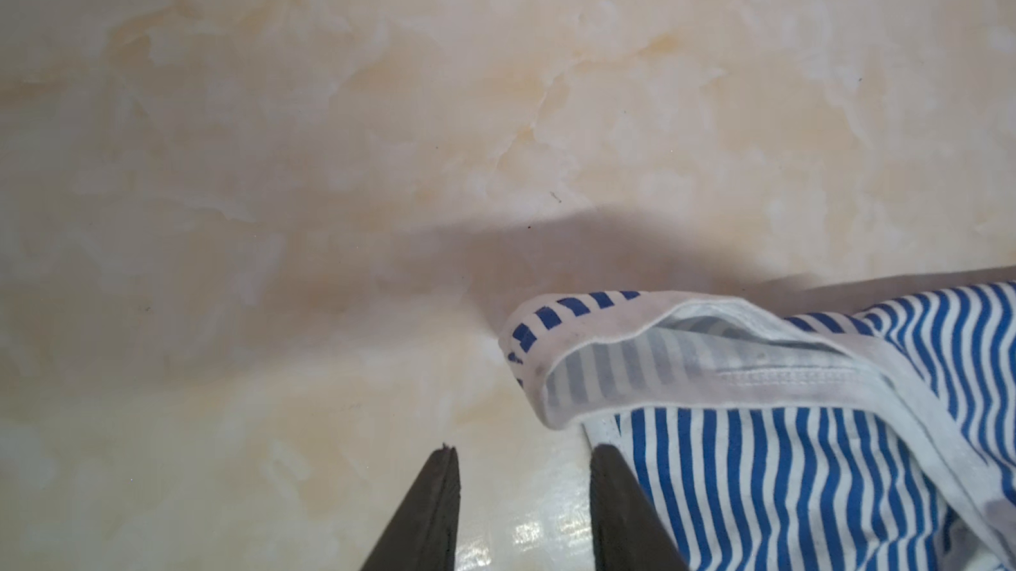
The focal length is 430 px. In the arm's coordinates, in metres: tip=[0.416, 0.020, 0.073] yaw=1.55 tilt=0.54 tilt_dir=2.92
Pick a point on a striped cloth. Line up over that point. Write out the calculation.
Striped cloth: pixel (880, 465)
Going straight down, the gripper lands at: (497, 398)
Error right in the image ≈ 0.151 m
Error up in the image ≈ -0.031 m
Image right, in the arm's axes = (cos(yaw), sin(yaw)) = (cos(1.55), sin(1.55)) = (0.021, 1.000)
Image up, in the arm's axes = (-sin(yaw), cos(yaw)) = (-1.000, 0.021)
Move = error right × image right + error up × image up = 0.151 × (0.021, 1.000) + (-0.031) × (-1.000, 0.021) = (0.034, 0.150) m
Goal = tip + move = (0.416, 0.020) + (0.034, 0.150) = (0.450, 0.170) m
Length of the move = √(0.034² + 0.150²) = 0.154 m
Already lined up (within 0.02 m)? 0.154 ≥ 0.02, so no
